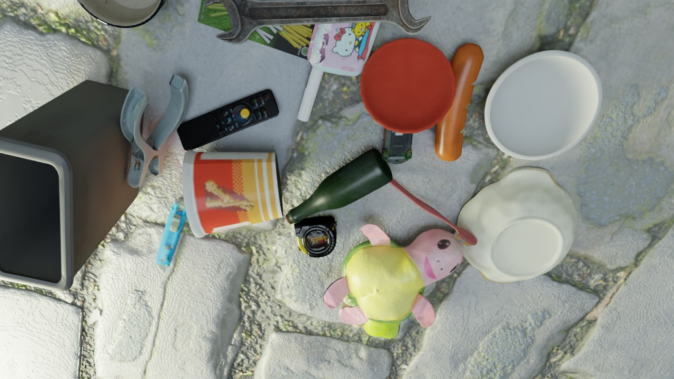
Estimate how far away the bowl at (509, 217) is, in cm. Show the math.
Endpoints: (456, 223), (577, 222)
True size: about 18.6 cm
Apparent size = sqrt((577 - 456)^2 + (223 - 222)^2) = 121 px
Focal length: about 480 px
Depth = focal length * true size / apparent size = 480 * 18.6 / 121 = 73.8 cm
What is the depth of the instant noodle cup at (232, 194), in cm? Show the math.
Endpoints: (182, 192), (281, 193)
True size: about 14.1 cm
Apparent size = sqrt((281 - 182)^2 + (193 - 192)^2) = 99 px
Depth = focal length * true size / apparent size = 480 * 14.1 / 99 = 68.4 cm
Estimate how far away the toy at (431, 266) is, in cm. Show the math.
Endpoints: (323, 300), (462, 245)
True size: about 23.9 cm
Apparent size = sqrt((462 - 323)^2 + (300 - 245)^2) = 149 px
Depth = focal length * true size / apparent size = 480 * 23.9 / 149 = 77.0 cm
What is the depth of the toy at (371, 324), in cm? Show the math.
Endpoints: (342, 304), (398, 333)
True size: about 10.9 cm
Apparent size = sqrt((398 - 342)^2 + (333 - 304)^2) = 63 px
Depth = focal length * true size / apparent size = 480 * 10.9 / 63 = 83.0 cm
